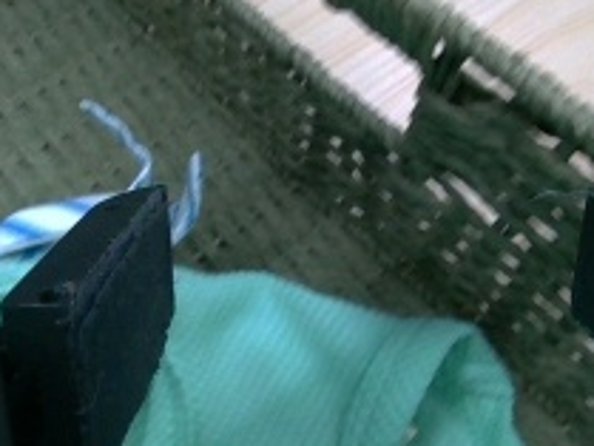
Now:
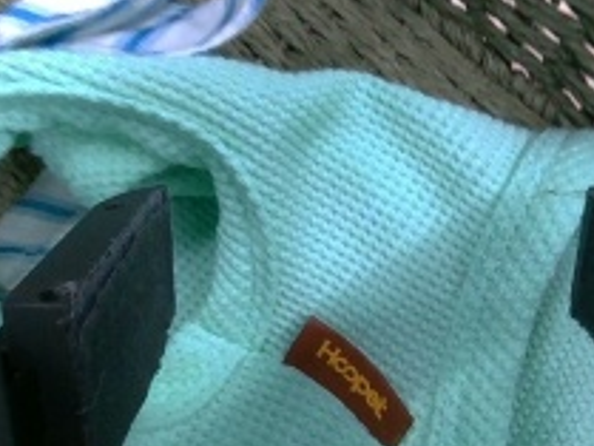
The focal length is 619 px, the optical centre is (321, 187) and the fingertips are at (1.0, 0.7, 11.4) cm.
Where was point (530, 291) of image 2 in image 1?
out of view
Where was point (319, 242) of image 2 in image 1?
[229, 409]
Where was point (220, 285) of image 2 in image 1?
[149, 445]
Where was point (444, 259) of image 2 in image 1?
[326, 423]
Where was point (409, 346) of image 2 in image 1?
out of view
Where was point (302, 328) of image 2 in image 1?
out of view
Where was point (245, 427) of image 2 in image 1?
out of view
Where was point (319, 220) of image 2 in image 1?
[229, 390]
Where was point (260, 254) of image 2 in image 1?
[181, 418]
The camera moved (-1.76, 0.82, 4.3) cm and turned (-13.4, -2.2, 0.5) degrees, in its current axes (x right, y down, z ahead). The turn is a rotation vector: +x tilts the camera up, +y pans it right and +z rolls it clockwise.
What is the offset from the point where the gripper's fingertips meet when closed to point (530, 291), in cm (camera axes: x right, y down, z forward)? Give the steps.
Same point in image 1: out of view, so can't triangulate
Depth: about 12.8 cm
Right of the camera = (x - centre x) * depth / focal length = (530 - 321) * 12.8 / 619 = 4.3 cm
Down from the camera = (y - centre y) * depth / focal length = (291 - 187) * 12.8 / 619 = 2.2 cm
Offset = (right, down, depth) - fingertips = (4.3, 2.2, 12.8) - (1.0, 0.7, 11.4) = (3.3, 1.5, 1.4) cm
Is that point where the fingertips would close? maybe
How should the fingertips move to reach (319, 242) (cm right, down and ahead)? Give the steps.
Same point in image 1: (229, 409)
Lens distortion: small
Corrected for the turn = (229, 409) rotated by (13.4, 2.2, -0.5) degrees = (259, 256)
Shift in x = 259 - 319 = -60 px
Pixels from centre = 259 - 321 = -62 px
Depth = (focal length * move right - pixels from centre * move ahead) / shift = (619 * (-1.76) - (-62) * 4.3) / (-60) = (-1089.44 - (-266.6)) / (-60) = -822.84 / (-60) = 13.7 cm
Right of the camera = (x - centre x) * depth / focal length = (319 - 321) * 13.7 / 619 = 0.0 cm
Down from the camera = (y - centre y) * depth / focal length = (242 - 187) * 13.7 / 619 = 1.2 cm
Offset = (right, down, depth) - fingertips = (0.0, 1.2, 13.7) - (1.0, 0.7, 11.4) = (-1.0, 0.5, 2.3) cm
Is that point where the fingertips would close? no
